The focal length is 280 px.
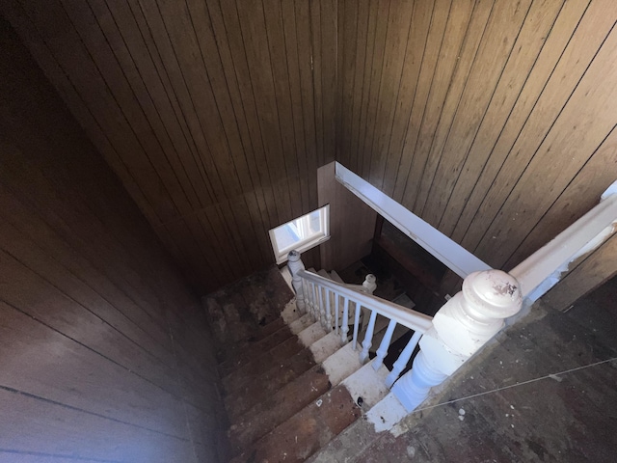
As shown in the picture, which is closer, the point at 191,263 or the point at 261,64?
the point at 261,64

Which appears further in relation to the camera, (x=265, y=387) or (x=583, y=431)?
(x=265, y=387)

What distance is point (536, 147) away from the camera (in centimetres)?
152

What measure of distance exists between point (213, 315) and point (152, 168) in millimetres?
1822

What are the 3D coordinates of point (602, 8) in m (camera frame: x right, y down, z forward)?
(1.15, -0.88, 1.10)

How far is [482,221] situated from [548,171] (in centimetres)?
55

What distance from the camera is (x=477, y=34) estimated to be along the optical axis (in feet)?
4.86

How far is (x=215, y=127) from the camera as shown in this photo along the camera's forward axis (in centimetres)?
230

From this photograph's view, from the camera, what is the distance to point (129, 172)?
7.13 ft

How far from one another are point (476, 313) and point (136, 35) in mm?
2250

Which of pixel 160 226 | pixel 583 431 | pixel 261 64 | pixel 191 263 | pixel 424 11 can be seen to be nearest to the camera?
pixel 583 431

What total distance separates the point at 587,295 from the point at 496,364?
2.81ft

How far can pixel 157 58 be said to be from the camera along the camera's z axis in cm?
182

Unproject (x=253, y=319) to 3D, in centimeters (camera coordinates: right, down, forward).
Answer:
(-63, 101, 322)

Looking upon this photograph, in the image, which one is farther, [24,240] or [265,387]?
[265,387]

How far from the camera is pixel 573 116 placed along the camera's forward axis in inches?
52.5

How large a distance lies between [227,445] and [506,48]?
9.37ft

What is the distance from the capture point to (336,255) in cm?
465

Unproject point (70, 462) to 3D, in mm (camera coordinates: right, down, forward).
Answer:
(-641, 622, 759)

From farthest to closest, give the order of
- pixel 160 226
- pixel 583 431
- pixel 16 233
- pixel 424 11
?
pixel 160 226
pixel 424 11
pixel 583 431
pixel 16 233

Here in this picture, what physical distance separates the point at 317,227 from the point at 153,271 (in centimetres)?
247

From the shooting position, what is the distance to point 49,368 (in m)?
0.79

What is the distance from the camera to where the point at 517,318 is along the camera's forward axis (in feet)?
5.71
